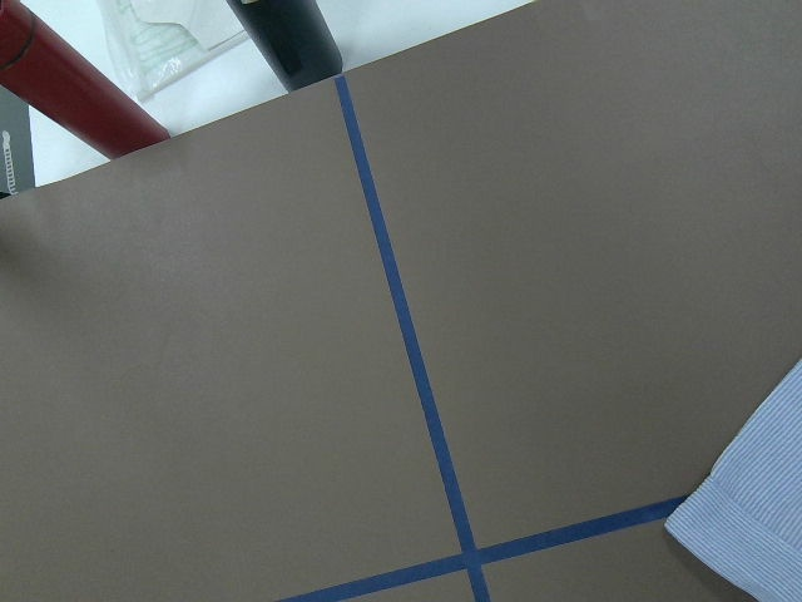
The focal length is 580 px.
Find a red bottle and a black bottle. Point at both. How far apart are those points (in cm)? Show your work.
Red bottle: at (43, 69), depth: about 48.2 cm
Black bottle: at (288, 30), depth: about 53.0 cm
Offset across the image: about 20.2 cm
Depth offset = 53.0 - 48.2 = 4.8 cm
Distance = sqrt(offset across the image^2 + depth offset^2) = sqrt(20.2^2 + 4.8^2) = 20.8 cm
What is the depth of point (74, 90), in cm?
51.5
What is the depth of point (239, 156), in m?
0.507
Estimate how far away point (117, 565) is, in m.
0.444
